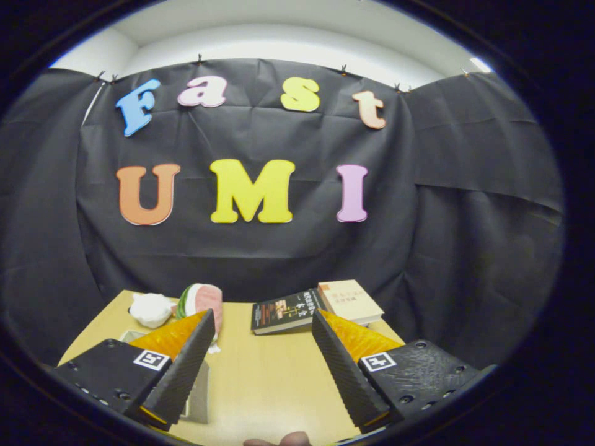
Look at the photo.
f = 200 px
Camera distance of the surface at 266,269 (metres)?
0.873m.
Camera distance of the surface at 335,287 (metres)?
0.738m.
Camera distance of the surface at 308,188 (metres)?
0.878m.
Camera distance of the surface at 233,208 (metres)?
0.818m.
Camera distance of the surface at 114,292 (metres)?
0.661m.
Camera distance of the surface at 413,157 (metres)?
0.976m.
